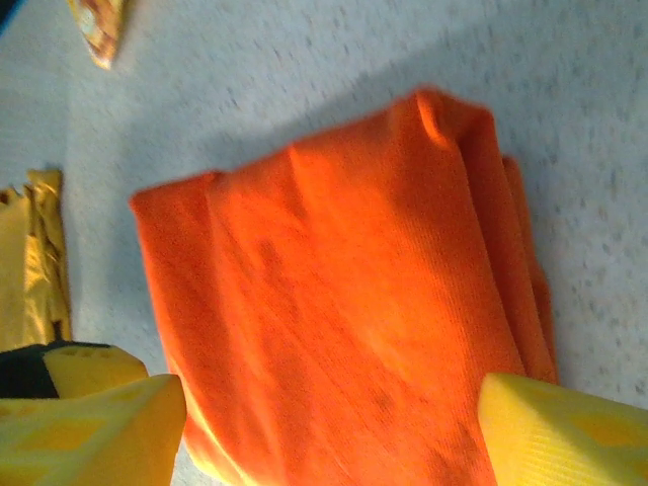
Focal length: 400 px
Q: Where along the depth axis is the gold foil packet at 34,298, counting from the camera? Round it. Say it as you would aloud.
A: forty-seven centimetres
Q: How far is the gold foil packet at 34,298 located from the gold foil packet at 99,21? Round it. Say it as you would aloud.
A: thirty-three centimetres
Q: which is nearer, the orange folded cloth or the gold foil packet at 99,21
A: the orange folded cloth
